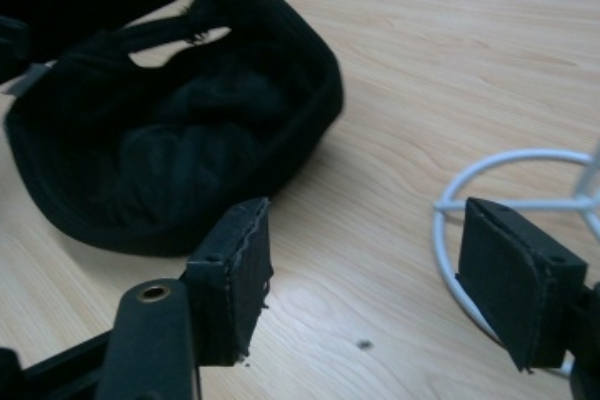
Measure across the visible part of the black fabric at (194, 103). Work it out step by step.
Actual span ≈ 18.5 cm
Edge pixels: (43, 211), (306, 25)
Span in pixels = √((306 − 43)² + (211 − 25)²) = 322 px
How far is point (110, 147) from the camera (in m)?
0.265
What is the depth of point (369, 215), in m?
0.211
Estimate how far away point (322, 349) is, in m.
0.165
